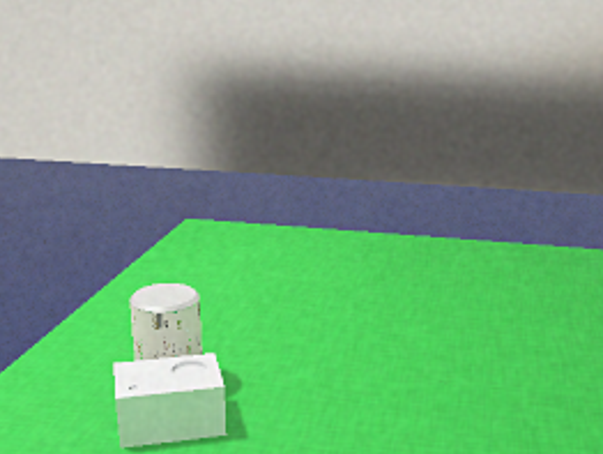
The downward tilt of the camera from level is 18°.
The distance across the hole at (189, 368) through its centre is 0.04 m.
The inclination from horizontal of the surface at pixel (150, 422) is 90°.
